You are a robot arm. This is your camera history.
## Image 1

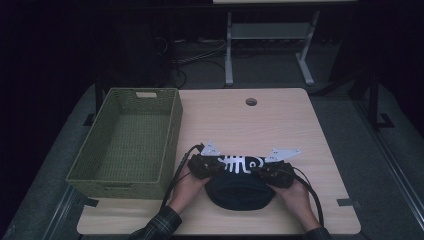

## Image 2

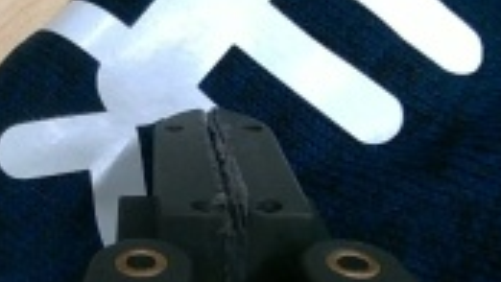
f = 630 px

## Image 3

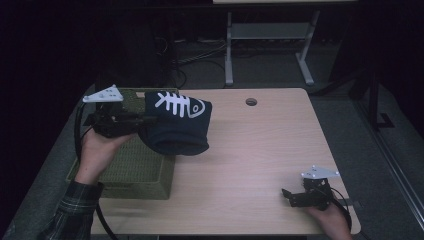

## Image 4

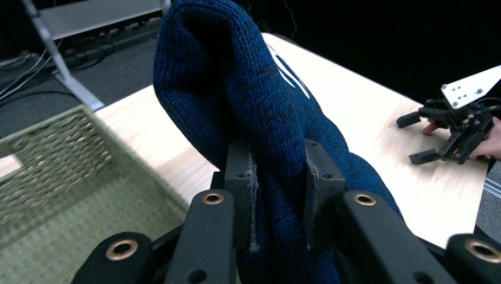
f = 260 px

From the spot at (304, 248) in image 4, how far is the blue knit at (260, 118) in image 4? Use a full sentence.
The distance separating the spot at (304, 248) in image 4 and the blue knit at (260, 118) in image 4 is roughly 4.8 cm.

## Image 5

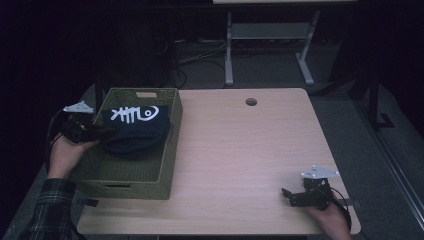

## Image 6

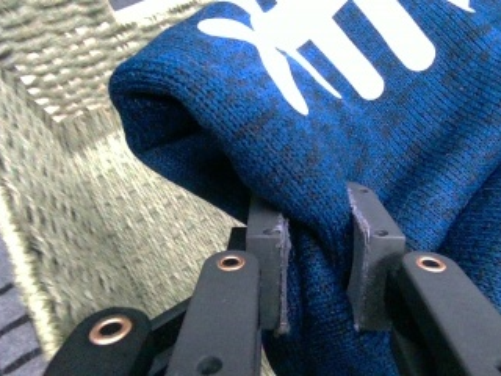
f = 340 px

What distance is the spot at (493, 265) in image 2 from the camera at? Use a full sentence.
The spot at (493, 265) in image 2 appears at a camera distance of 9.9 cm.

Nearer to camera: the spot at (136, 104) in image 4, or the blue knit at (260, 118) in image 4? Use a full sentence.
Comparing the spot at (136, 104) in image 4 and the blue knit at (260, 118) in image 4, the smaller distance from the camera belongs to the blue knit at (260, 118) in image 4.

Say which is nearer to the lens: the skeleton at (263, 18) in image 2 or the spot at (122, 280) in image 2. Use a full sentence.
Of the skeleton at (263, 18) in image 2 and the spot at (122, 280) in image 2, nearest the camera position is the spot at (122, 280) in image 2.

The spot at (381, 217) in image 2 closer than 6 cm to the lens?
no

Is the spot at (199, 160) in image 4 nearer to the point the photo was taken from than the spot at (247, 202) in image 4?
no

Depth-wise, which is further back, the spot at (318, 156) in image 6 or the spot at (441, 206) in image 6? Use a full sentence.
Comparing the spot at (318, 156) in image 6 with the spot at (441, 206) in image 6, the object at greater depth is the spot at (441, 206) in image 6.

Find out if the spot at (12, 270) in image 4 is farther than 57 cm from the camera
no

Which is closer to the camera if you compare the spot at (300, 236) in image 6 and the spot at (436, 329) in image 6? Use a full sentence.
Comparing the spot at (300, 236) in image 6 with the spot at (436, 329) in image 6, the nearer to the camera is the spot at (436, 329) in image 6.

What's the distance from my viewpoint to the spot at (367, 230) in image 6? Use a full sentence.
The camera is separated from the spot at (367, 230) in image 6 by 7.8 cm.

